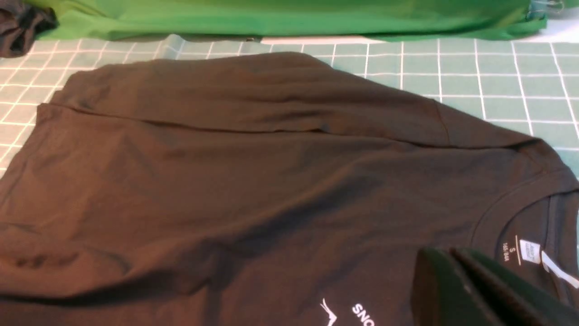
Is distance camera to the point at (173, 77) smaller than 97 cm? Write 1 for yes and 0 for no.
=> 1
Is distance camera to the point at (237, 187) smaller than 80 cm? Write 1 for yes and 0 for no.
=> 1
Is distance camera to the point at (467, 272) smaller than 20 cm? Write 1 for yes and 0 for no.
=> 1
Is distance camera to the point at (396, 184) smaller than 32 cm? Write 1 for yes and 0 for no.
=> 0
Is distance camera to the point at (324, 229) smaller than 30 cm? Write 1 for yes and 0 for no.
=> 0
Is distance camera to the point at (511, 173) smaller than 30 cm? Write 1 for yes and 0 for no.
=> 0
